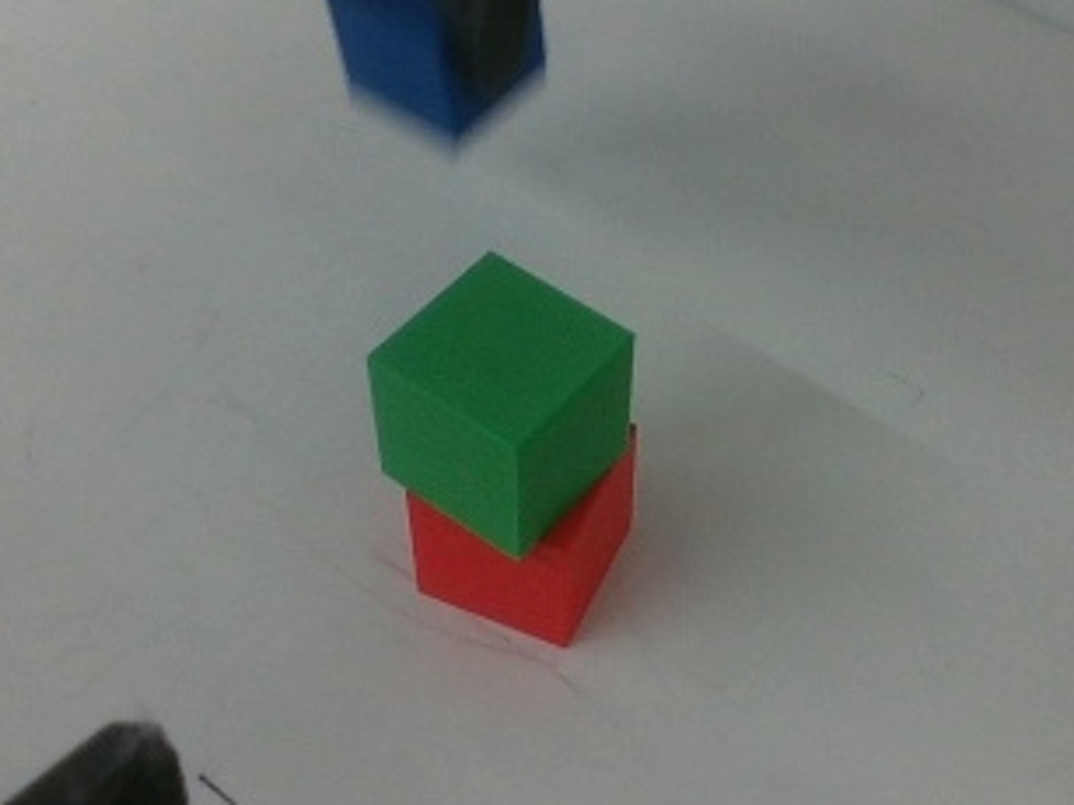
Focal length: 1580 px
* **the green cube located at 502,372 distance to camera:** 412 mm
* **the green cube located at 502,372 width (real):** 69 mm
* **viewer distance to the red cube located at 533,589:** 459 mm
